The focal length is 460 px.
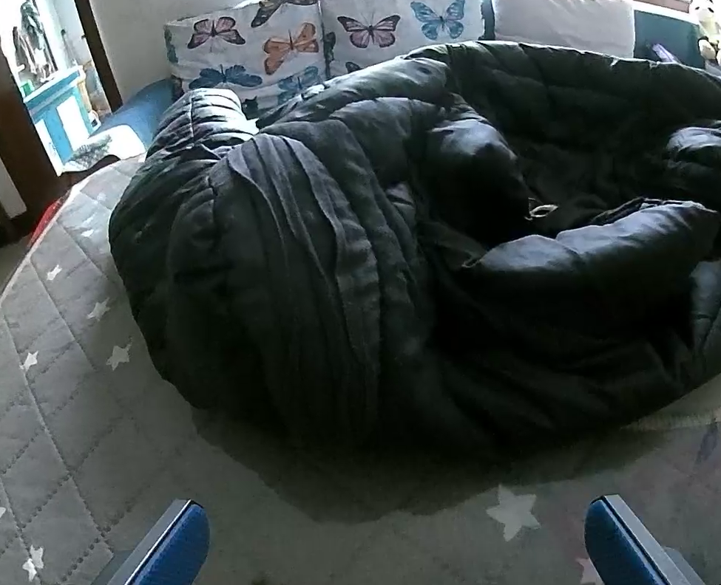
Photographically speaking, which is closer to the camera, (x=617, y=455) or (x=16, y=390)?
(x=617, y=455)

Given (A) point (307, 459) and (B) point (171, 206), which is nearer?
(A) point (307, 459)

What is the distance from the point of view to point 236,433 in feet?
0.794

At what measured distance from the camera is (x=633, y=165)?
27.4 centimetres

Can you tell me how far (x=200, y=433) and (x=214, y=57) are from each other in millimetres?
1673

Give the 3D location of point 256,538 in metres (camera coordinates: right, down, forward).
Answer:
(-0.053, 0.116, 0.194)

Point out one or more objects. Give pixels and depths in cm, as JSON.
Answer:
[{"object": "black coat", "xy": [455, 239], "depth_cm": 22.2}]

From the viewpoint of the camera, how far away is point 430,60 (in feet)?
0.874

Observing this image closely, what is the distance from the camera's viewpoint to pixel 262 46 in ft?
4.987

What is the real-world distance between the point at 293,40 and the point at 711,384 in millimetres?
1714

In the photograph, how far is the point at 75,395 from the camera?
0.286m

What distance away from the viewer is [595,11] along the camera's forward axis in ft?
4.421

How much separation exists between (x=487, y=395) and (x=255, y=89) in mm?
1677

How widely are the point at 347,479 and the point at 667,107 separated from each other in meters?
0.344

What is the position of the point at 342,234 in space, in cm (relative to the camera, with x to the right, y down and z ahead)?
(-0.8, -2.4, 18.8)

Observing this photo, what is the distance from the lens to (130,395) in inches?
10.89

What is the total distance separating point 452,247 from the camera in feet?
0.719
